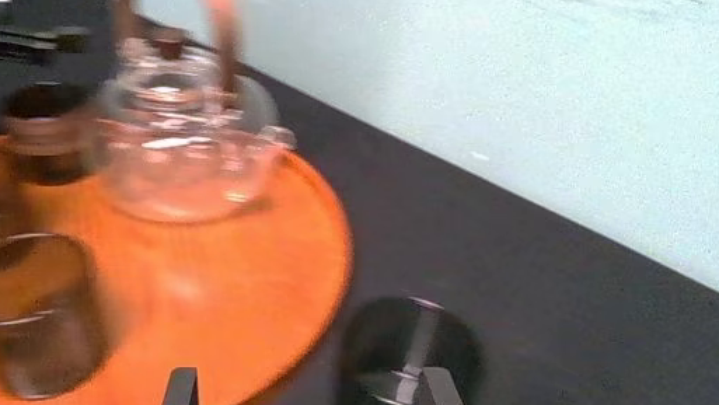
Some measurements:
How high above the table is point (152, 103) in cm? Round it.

It's 9 centimetres up.

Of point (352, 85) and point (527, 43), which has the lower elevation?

It's point (352, 85).

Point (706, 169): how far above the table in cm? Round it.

Its height is 7 centimetres.

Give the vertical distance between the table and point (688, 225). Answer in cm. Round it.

Its height is 3 centimetres.

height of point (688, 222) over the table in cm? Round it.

It's 3 centimetres up.

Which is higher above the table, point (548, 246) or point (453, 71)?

It's point (453, 71).

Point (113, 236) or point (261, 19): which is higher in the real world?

Point (261, 19) is higher.

